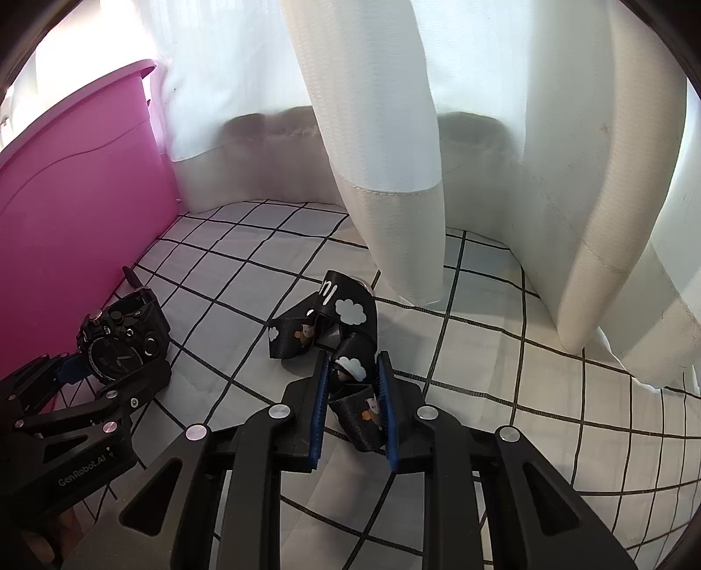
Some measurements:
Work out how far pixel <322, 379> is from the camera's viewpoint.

9.6 centimetres.

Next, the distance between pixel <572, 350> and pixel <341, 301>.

13.7 centimetres.

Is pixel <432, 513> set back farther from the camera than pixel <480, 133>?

Nope.

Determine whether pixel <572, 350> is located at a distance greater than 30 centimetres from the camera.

Nope.

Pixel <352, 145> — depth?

9.5 centimetres.

